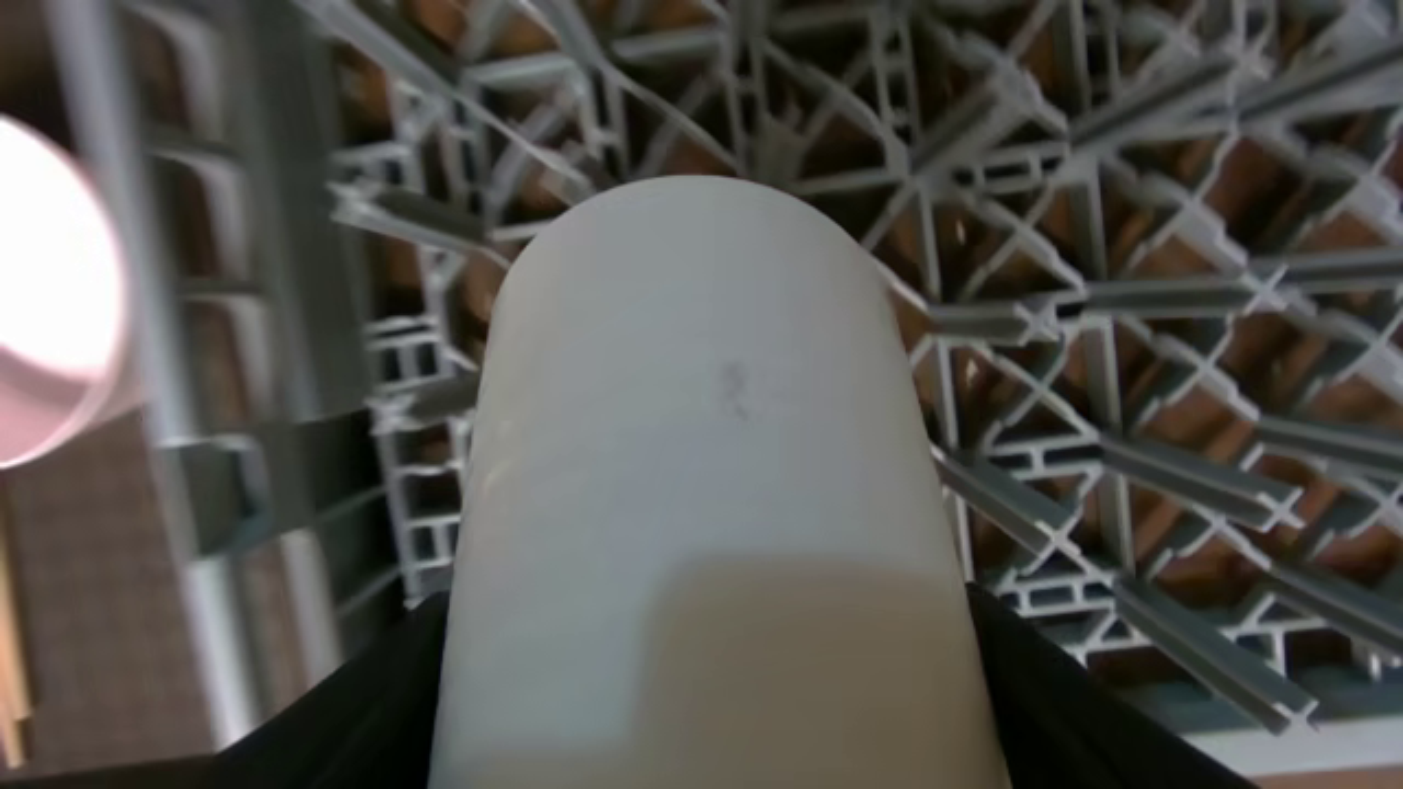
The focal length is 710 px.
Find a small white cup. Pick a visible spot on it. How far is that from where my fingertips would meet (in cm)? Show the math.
Where the fingertips would meet: at (693, 652), depth ≈ 9.5 cm
Small white cup: at (713, 459), depth ≈ 7.7 cm
Forward = object depth - fingertip depth = 7.7 - 9.5 = -1.8 cm
Right of the fingertips ≈ 0.2 cm
Down from the fingertips ≈ -2.8 cm
Total distance = √(forward² + right² + down²) = √((-1.8)² + 0.2² + (-2.8)²) = 3.3 cm
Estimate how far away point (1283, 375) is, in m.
0.249
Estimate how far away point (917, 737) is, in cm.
6.8
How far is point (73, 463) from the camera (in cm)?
28.5
